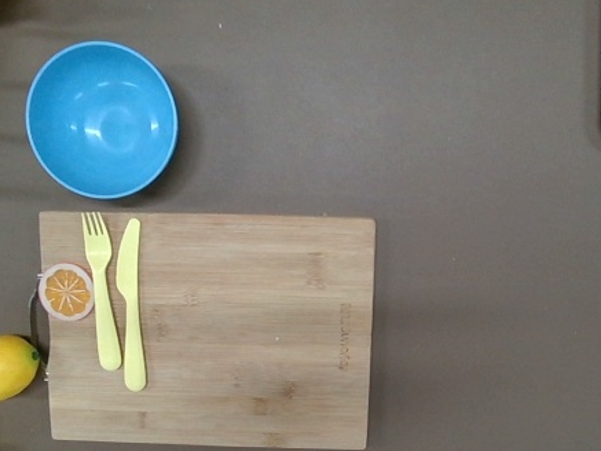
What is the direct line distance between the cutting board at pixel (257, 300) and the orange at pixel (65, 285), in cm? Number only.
19.1

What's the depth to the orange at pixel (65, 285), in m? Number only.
0.525

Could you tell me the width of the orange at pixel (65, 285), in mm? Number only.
53

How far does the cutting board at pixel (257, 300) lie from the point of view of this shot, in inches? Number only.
20.7

